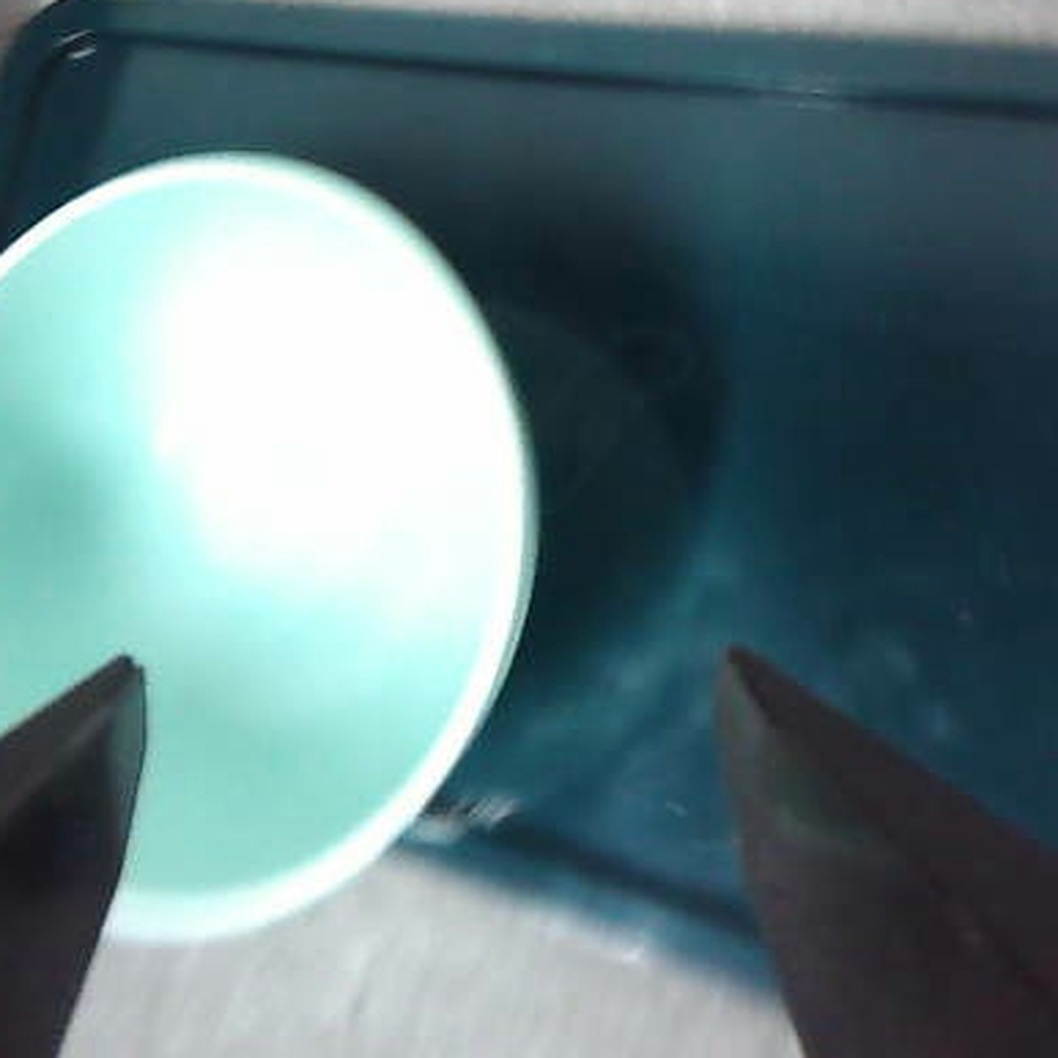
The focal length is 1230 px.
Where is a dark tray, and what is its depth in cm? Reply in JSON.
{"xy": [886, 333], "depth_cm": 21.4}
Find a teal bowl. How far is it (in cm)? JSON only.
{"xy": [204, 439], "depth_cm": 25.6}
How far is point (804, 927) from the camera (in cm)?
9.9
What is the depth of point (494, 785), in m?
0.229
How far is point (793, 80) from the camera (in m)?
0.225
